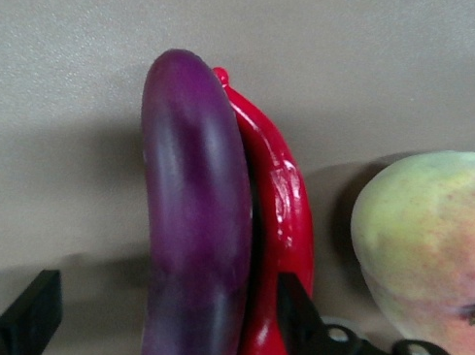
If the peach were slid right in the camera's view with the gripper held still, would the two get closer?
no
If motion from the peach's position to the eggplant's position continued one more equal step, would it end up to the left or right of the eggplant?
left
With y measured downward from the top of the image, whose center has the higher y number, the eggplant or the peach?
the peach
